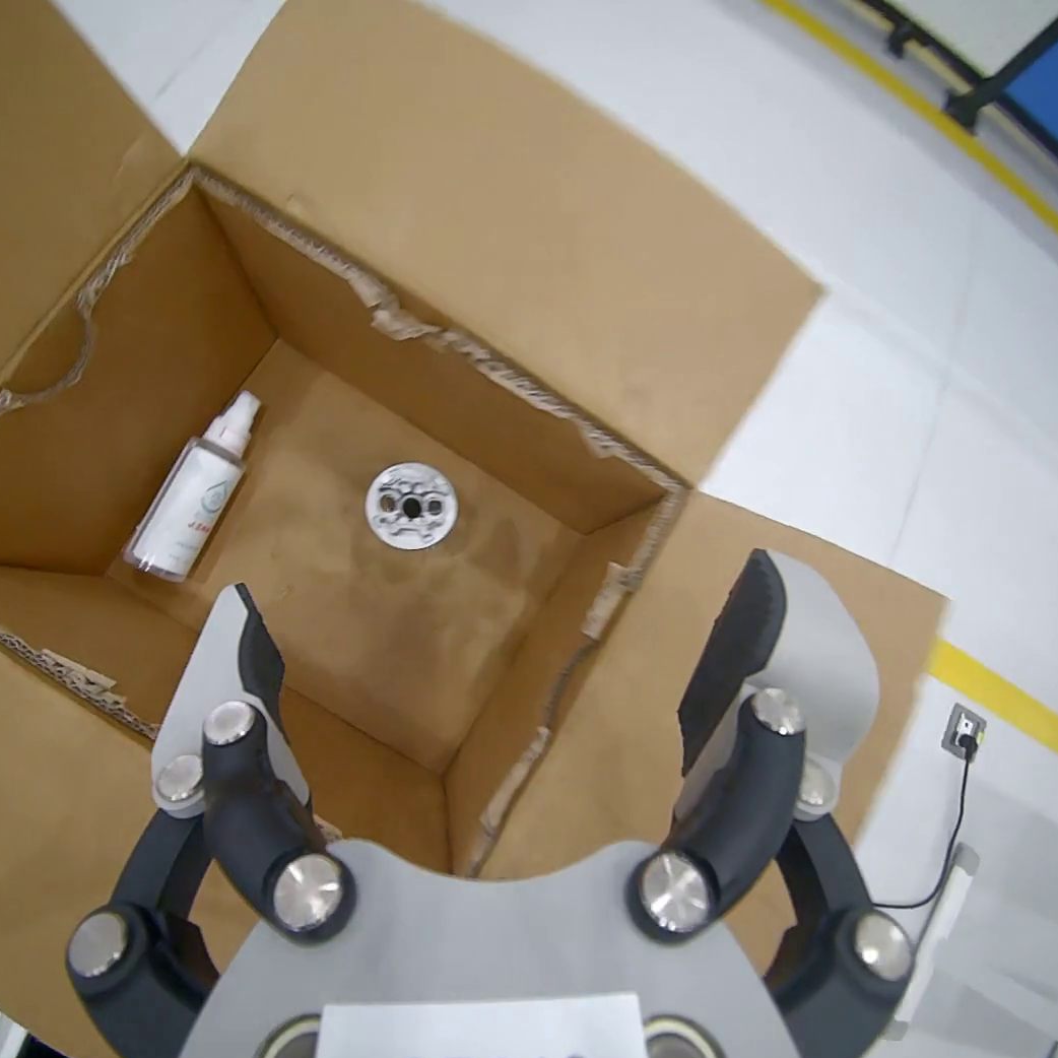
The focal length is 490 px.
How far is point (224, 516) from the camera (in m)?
0.351
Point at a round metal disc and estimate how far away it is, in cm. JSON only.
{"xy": [412, 506], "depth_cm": 33.3}
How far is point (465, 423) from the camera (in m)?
0.323
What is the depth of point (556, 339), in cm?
23.0
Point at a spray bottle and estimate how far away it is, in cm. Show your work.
Pixel: (189, 492)
Edge pixels: (149, 573), (253, 395)
Span in pixels = √((253 − 149)² + (573 − 395)²) = 206 px
Actual span ≈ 13.7 cm
Depth = focal length × actual span ÷ span in pixels = 490 × 13.7 ÷ 206 = 32.6 cm
